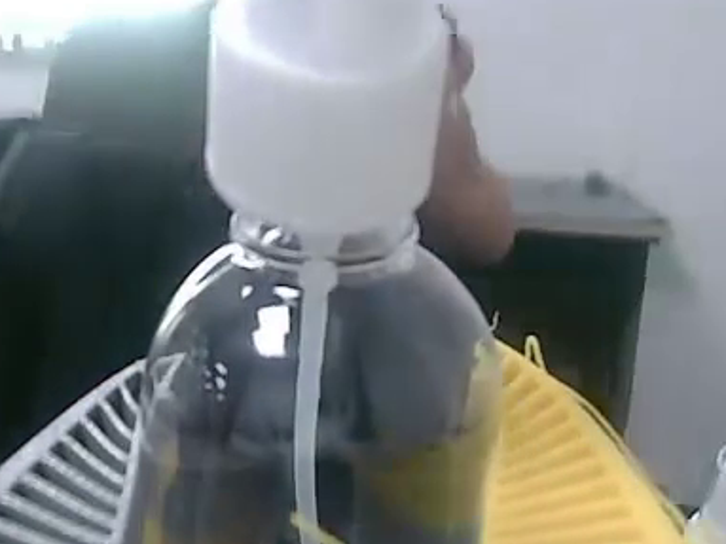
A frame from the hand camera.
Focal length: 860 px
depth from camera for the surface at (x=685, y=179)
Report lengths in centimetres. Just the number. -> 171.1
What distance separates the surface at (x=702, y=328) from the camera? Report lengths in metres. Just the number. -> 1.726
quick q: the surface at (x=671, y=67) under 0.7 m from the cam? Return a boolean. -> false
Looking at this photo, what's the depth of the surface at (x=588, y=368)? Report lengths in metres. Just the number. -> 1.713
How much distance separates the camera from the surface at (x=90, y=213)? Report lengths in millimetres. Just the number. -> 640
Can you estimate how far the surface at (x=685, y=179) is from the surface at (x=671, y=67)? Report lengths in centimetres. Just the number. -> 22.0
